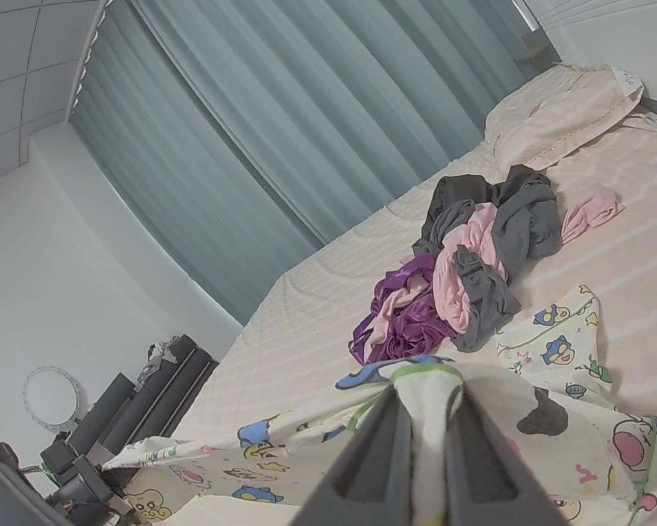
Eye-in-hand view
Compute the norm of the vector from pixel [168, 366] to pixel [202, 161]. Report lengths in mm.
1727 mm

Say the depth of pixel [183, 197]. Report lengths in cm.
246.5 cm

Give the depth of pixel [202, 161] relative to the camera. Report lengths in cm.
216.8 cm

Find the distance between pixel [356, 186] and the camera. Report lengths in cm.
181.4 cm

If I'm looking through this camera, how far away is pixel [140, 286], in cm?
274.2 cm

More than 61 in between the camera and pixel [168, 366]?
yes

